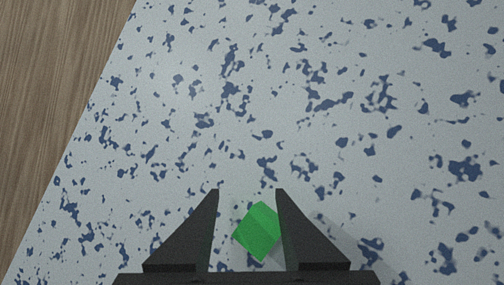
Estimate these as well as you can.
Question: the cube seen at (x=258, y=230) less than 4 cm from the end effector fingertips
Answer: yep

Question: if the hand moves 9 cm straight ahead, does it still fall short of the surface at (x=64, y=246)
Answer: nope

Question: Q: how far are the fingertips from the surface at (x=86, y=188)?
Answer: about 17.2 cm

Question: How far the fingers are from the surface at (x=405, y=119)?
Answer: about 11.9 cm

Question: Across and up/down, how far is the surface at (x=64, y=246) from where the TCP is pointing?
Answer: left: 17.5 cm / down: 8.6 cm

